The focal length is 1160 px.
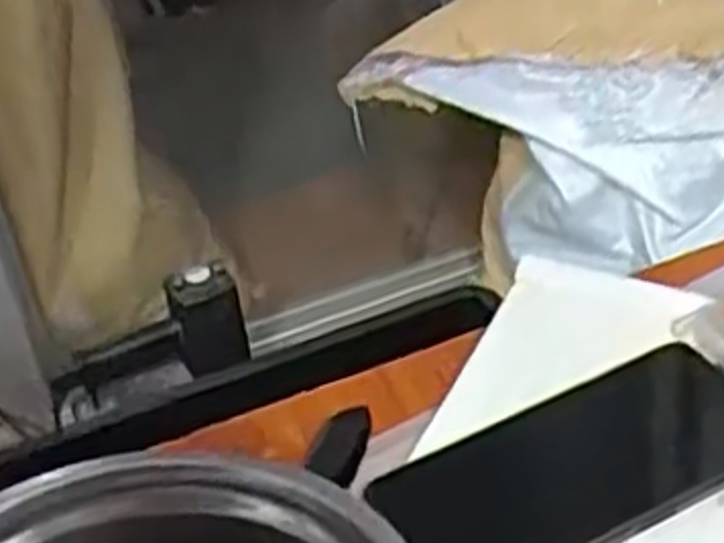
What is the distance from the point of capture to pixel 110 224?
122.8 cm

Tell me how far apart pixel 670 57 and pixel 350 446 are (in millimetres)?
700

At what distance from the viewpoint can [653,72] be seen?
1076mm

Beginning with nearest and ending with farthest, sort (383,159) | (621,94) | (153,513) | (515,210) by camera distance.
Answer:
(153,513) < (621,94) < (515,210) < (383,159)

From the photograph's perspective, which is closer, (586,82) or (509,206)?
(586,82)

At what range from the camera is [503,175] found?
124.1cm

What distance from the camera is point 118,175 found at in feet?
3.93

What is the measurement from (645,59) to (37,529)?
2.658 feet

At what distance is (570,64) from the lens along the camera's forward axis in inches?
42.96

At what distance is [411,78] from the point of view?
113.6 cm

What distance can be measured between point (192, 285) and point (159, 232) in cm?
9.5

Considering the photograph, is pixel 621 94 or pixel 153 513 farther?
pixel 621 94

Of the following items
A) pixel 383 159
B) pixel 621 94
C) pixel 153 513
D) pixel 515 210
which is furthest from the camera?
pixel 383 159

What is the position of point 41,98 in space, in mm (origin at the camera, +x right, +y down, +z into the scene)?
(-311, -168, 1132)

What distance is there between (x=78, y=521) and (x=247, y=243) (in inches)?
43.00

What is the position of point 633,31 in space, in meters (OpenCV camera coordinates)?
(0.267, -0.236, 1.117)

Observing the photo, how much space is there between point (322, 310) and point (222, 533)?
92.0cm

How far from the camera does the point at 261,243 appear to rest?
1.52 meters

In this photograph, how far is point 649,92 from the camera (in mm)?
1076

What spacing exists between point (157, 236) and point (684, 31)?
589mm

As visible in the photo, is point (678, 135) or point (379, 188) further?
point (379, 188)

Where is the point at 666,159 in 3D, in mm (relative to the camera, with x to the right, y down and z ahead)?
(292, -107, 1097)

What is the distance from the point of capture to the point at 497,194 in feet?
4.19
